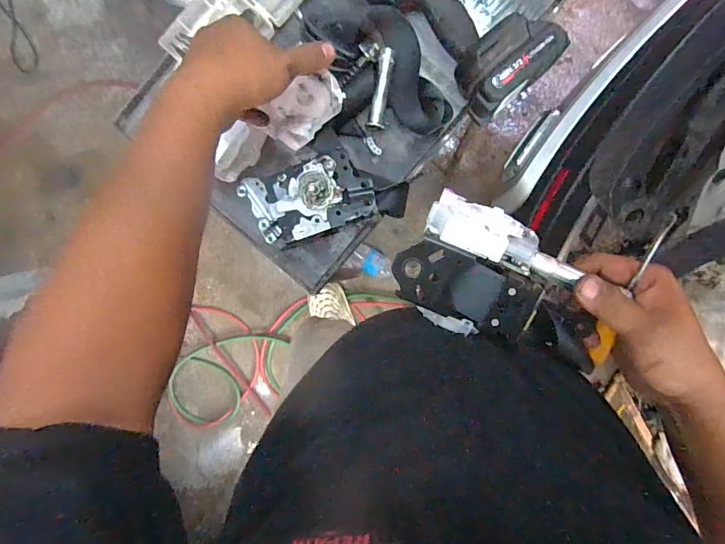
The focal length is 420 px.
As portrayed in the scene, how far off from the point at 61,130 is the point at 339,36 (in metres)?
1.394

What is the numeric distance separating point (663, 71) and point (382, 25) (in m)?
0.701

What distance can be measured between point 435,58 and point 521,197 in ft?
2.099

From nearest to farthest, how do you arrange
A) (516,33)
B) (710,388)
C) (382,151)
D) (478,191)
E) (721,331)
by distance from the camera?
1. (710,388)
2. (516,33)
3. (382,151)
4. (721,331)
5. (478,191)

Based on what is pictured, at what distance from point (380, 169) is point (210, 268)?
1022 mm

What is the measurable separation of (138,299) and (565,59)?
58.08 inches

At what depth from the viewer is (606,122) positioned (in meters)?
0.880

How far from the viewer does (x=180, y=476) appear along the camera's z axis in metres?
1.416

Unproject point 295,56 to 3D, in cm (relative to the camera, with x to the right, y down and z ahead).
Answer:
(-5.7, -19.0, 37.4)

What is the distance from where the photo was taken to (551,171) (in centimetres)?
98.5

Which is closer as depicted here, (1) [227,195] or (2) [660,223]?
(1) [227,195]

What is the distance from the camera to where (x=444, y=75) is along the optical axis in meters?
0.514

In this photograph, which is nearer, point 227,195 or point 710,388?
point 710,388

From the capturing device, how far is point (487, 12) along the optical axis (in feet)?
1.669

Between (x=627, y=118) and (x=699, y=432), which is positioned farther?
(x=627, y=118)

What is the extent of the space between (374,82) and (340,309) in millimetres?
913

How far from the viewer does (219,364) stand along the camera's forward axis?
4.692ft

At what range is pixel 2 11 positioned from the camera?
1508mm

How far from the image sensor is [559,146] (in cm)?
98.2

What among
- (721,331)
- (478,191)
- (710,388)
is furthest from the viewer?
(478,191)

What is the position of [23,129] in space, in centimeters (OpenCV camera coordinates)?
(-110.2, -46.4, 144.8)

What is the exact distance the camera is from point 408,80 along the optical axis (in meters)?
0.500

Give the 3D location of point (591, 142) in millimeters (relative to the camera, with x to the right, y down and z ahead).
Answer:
(506, -285, 896)
